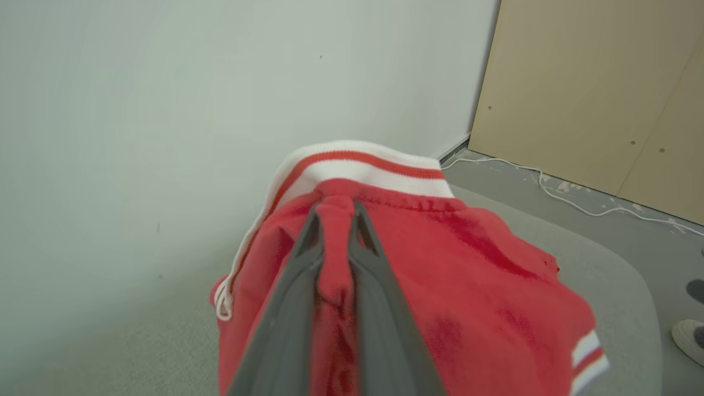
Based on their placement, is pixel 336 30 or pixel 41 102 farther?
pixel 336 30

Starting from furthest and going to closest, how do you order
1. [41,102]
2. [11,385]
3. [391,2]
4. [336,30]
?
[391,2], [336,30], [11,385], [41,102]

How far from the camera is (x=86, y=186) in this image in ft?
1.179

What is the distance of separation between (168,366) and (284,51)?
1.619 feet

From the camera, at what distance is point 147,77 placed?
0.372 metres

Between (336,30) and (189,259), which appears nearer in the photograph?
(189,259)

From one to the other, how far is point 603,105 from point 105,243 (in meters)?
1.385

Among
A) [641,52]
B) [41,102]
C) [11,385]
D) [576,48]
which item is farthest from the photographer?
[576,48]

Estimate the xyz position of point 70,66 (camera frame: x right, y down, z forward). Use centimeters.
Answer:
(-32.1, -14.9, 30.8)

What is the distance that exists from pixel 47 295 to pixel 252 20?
483 mm

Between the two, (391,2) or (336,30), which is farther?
(391,2)

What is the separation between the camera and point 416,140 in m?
1.011

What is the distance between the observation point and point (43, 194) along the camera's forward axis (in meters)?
0.327

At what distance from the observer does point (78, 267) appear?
381mm

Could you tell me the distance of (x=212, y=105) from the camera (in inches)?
17.82

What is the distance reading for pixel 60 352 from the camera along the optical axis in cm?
39.4

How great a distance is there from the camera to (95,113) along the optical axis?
0.341m

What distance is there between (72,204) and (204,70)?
25.0 cm

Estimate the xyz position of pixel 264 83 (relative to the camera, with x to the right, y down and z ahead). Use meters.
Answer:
(-0.153, -0.199, 0.511)

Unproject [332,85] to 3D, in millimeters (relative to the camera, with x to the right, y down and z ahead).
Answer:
(-43, -240, 636)

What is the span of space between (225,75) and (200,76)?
0.134 feet

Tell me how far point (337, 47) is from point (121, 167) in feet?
1.483

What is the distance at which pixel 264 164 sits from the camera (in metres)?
0.566
